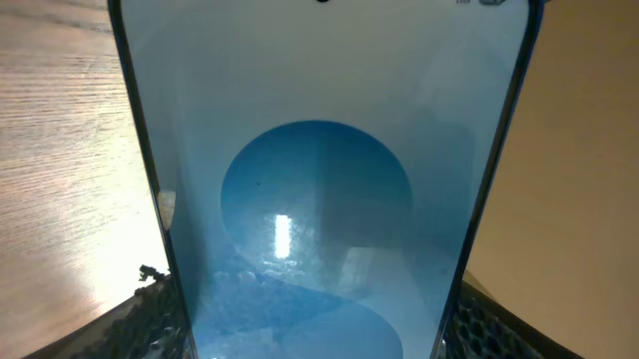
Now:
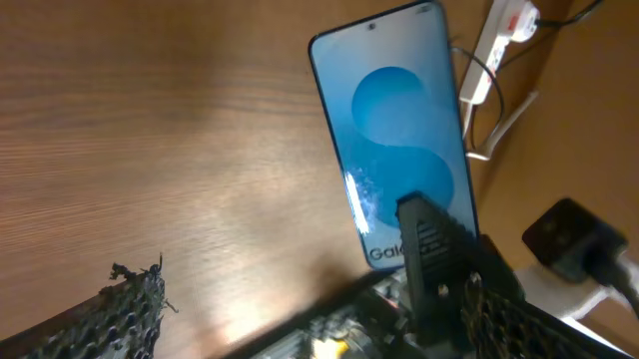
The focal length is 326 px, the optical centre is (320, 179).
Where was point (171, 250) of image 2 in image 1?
out of view
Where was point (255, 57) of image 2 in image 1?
out of view
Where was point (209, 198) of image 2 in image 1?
[39, 183]
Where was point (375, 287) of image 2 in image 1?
hidden
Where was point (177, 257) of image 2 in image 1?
out of view
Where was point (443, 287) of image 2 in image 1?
out of view
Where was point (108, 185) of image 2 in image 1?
out of view
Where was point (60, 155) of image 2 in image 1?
out of view
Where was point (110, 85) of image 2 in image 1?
out of view
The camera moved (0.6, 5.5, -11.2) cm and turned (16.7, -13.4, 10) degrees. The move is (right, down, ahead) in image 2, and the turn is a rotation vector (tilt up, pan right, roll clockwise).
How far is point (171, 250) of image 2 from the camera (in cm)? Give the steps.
Match in image 1: out of view, so can't triangulate
Estimated depth ≈ 28.2 cm
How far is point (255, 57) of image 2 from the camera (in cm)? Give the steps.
Match in image 1: out of view, so can't triangulate
Estimated depth ≈ 25.5 cm
